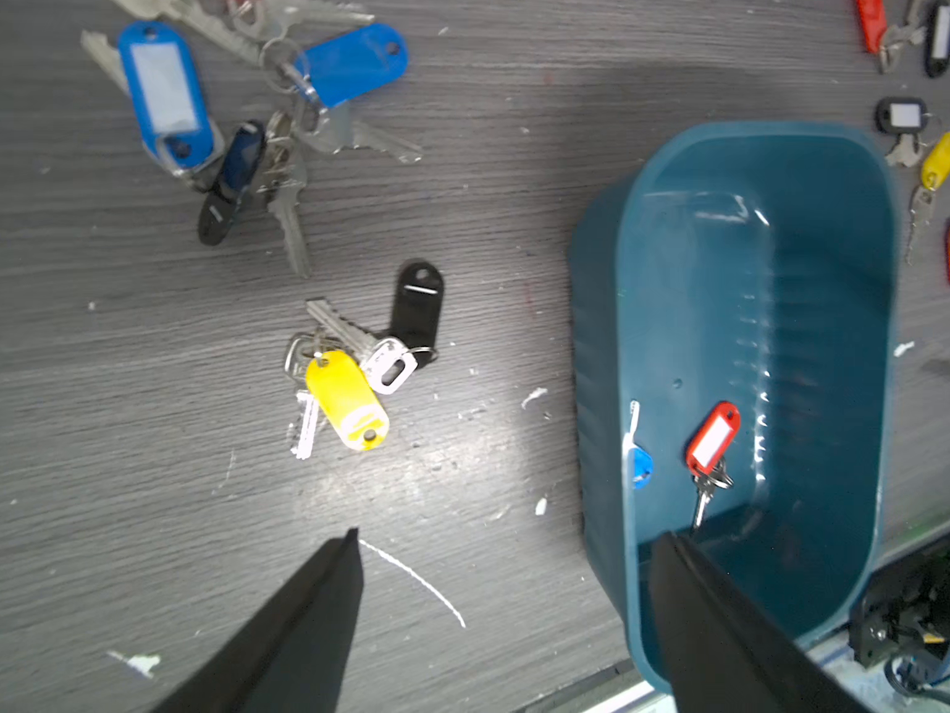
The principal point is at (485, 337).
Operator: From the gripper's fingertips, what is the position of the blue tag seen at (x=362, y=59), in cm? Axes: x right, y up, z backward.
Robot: (-5.7, 15.7, -7.9)
